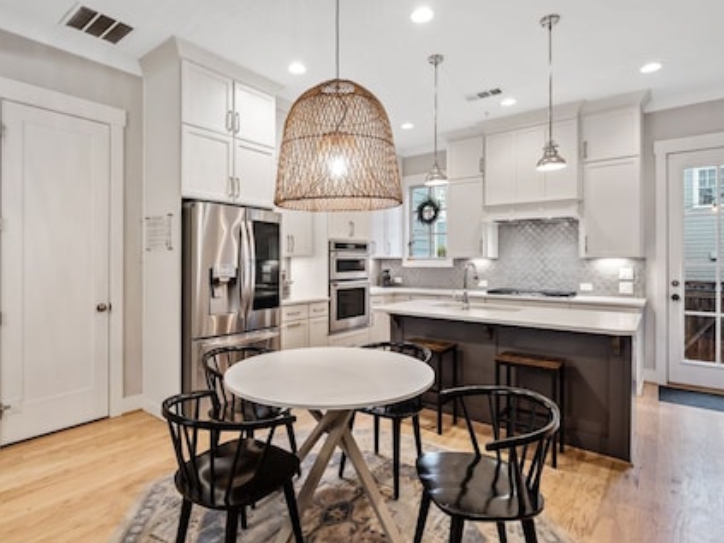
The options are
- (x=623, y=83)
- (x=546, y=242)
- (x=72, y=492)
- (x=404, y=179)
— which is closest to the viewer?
(x=72, y=492)

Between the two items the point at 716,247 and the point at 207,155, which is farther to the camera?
the point at 716,247

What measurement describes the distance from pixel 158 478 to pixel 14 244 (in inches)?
74.6

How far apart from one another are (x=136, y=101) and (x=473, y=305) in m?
3.40

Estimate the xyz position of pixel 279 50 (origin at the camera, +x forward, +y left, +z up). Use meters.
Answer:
(3.45, 0.65, 1.73)

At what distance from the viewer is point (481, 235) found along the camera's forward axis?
5320mm

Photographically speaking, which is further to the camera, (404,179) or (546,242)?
(404,179)

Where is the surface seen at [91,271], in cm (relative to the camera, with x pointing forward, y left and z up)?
(336, 211, 0)

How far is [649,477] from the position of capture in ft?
8.59

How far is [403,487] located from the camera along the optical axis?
2.45m

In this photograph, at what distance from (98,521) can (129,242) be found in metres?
2.19

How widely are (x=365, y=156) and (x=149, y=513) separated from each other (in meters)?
2.08

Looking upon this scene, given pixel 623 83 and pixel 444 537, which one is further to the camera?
pixel 623 83

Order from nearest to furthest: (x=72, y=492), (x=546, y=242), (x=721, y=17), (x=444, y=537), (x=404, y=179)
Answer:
1. (x=444, y=537)
2. (x=72, y=492)
3. (x=721, y=17)
4. (x=546, y=242)
5. (x=404, y=179)

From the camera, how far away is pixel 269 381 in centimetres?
195

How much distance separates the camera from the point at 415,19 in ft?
9.80

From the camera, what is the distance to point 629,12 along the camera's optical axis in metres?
2.94

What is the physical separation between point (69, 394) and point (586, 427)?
373 cm

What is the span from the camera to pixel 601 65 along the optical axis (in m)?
3.73

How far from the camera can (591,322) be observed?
2.88m

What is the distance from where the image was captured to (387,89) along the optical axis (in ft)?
14.0

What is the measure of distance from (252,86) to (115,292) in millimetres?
2117

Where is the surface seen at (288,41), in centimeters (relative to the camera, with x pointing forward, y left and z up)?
(331, 56, 173)
